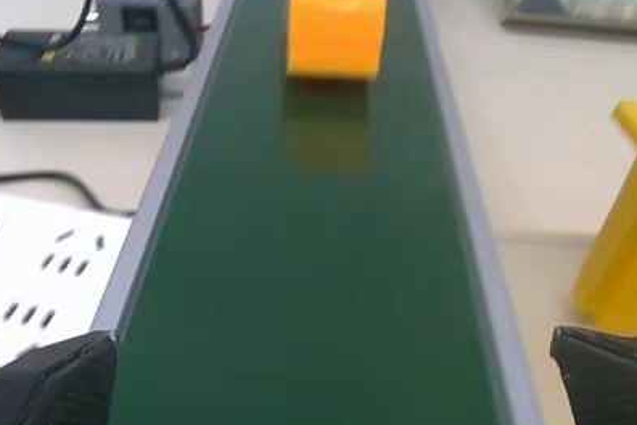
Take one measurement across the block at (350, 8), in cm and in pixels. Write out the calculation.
Physical size ≈ 3.5 cm
Edges: (289, 5), (387, 10)
Size in the image = √((387 - 289)² + (10 - 5)²) = 98 px
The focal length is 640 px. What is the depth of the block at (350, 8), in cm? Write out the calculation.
Distance = focal length × physical size / size in the image = 640 × 3.5 / 98 = 22.9 cm
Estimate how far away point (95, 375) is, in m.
0.091
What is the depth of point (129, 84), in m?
0.338
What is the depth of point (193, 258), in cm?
17.1
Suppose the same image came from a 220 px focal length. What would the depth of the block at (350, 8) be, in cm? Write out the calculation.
Distance = focal length × physical size / size in the image = 220 × 3.5 / 98 = 7.9 cm
